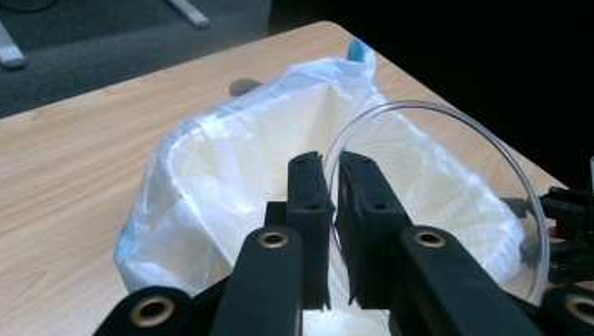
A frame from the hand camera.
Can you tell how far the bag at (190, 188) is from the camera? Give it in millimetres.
About 179 mm.
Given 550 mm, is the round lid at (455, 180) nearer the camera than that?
Yep.
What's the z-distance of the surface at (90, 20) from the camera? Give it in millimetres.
About 1502 mm.
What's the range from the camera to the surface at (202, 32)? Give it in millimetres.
About 1634 mm.
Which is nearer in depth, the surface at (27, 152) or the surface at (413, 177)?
The surface at (413, 177).
